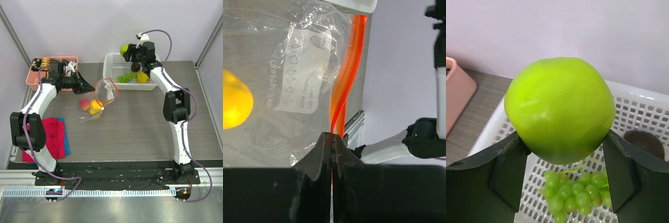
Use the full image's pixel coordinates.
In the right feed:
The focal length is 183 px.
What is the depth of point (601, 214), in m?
0.268
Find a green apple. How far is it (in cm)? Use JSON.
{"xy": [560, 109], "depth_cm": 10.3}
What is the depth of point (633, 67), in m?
0.234
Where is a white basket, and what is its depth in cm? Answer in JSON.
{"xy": [662, 116], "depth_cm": 23.3}
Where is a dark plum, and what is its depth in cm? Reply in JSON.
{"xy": [644, 143], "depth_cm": 23.5}
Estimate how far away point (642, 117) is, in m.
0.252
